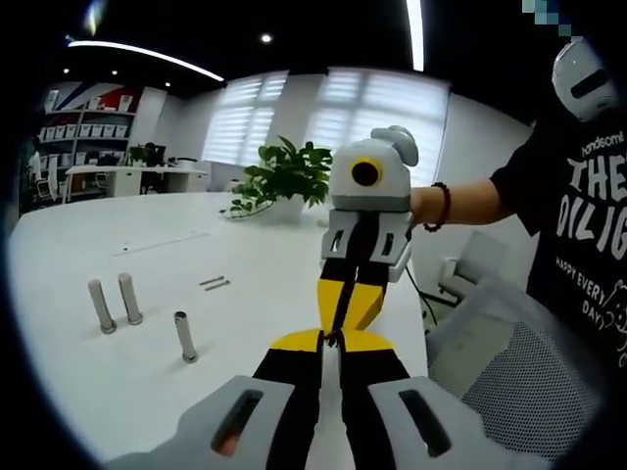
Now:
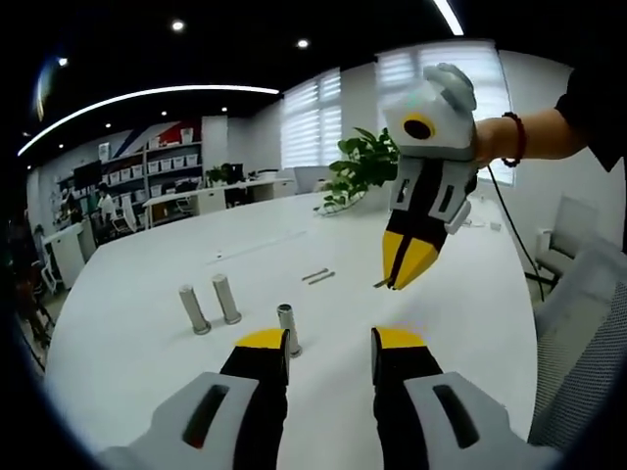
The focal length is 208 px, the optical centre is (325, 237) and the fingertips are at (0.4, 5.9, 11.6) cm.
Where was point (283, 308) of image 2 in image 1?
[179, 316]
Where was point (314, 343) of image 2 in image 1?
[210, 350]
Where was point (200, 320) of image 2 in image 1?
[107, 318]
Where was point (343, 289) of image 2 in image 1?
[238, 299]
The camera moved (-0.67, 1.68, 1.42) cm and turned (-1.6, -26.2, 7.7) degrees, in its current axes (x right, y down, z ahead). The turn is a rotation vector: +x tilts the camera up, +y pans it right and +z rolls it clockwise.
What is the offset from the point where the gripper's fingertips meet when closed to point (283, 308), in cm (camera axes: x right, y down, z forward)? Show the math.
Same point in image 1: (179, 316)
Lens distortion: too large to triangulate
Depth ≈ 18.0 cm
Right of the camera ≈ -3.9 cm
Down from the camera ≈ 6.6 cm
From the fingertips = (right, down, depth) - fingertips = (-3.9, 6.6, 18.0) - (0.4, 5.9, 11.6) = (-4.3, 0.7, 6.4) cm
Between the fingers? no
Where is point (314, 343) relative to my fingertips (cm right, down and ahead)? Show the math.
Same point in image 1: (210, 350)
Lens distortion: too large to triangulate
Depth ≈ 21.1 cm
Right of the camera ≈ -1.2 cm
Down from the camera ≈ 11.8 cm
From the fingertips = (right, down, depth) - fingertips = (-1.2, 11.8, 21.1) - (0.4, 5.9, 11.6) = (-1.6, 5.9, 9.5) cm
Between the fingers? no
